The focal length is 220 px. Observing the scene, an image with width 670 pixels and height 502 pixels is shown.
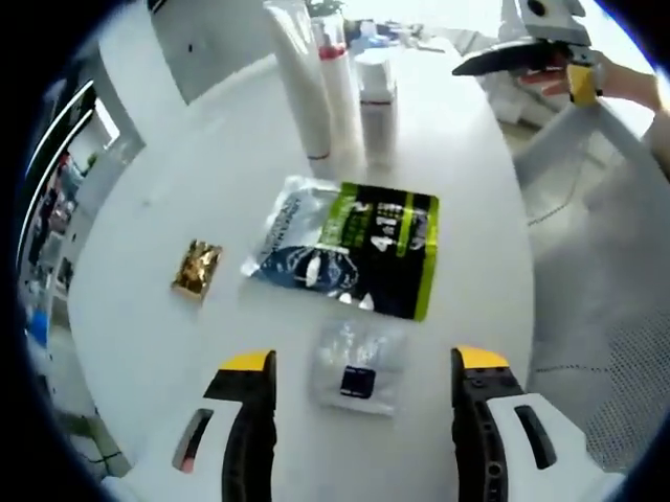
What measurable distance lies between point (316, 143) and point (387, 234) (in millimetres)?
104

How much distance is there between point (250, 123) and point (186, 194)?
17.8 cm

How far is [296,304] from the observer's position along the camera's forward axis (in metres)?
0.165

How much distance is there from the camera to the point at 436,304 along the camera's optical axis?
0.155 meters

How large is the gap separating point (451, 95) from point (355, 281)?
0.406m

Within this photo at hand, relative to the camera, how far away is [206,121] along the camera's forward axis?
0.398 metres

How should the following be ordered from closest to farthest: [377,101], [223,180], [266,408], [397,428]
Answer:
[266,408]
[397,428]
[377,101]
[223,180]

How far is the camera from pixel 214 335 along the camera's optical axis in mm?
158

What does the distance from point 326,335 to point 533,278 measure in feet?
0.610

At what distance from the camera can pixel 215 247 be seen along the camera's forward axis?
0.655 feet

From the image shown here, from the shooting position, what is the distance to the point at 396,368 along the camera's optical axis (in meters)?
0.138

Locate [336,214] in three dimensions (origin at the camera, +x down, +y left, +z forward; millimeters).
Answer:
(-37, 17, 194)

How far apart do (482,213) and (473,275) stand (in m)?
0.067

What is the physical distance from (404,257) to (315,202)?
0.099 metres

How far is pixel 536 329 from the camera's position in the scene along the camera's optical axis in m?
0.133

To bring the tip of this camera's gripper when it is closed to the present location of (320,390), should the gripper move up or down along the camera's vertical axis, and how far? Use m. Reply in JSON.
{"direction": "down", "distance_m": 0.044}

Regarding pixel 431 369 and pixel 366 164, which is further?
pixel 366 164

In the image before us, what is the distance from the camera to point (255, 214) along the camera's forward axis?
0.212 m

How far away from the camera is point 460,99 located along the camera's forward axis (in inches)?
11.99

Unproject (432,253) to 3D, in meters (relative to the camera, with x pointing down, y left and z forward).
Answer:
(-0.003, -0.062, 0.171)

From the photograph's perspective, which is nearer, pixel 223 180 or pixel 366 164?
pixel 366 164

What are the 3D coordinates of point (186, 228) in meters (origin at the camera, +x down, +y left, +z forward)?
(-0.036, 0.215, 0.221)

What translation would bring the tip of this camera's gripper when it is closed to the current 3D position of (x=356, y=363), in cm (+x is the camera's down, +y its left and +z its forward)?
(2.4, -0.3, 1.8)

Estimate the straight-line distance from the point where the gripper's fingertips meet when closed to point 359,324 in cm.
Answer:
3.1

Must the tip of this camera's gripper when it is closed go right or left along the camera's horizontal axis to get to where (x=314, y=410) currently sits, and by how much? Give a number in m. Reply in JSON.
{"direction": "left", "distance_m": 0.027}

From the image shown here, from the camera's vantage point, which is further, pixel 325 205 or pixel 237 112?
pixel 237 112

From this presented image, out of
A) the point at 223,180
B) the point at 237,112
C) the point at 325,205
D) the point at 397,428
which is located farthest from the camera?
the point at 237,112
